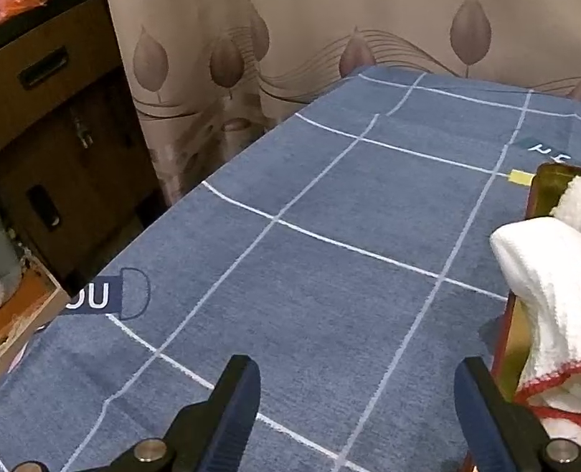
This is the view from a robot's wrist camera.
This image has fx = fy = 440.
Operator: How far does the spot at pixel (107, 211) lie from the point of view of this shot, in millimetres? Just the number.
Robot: 814
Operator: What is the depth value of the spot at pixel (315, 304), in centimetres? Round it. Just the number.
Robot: 26
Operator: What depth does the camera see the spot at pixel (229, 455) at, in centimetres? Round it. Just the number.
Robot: 9
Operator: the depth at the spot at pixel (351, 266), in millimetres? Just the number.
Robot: 273
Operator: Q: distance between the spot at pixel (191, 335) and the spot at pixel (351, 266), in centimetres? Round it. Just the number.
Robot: 11
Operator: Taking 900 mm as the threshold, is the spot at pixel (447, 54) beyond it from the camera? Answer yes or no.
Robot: no
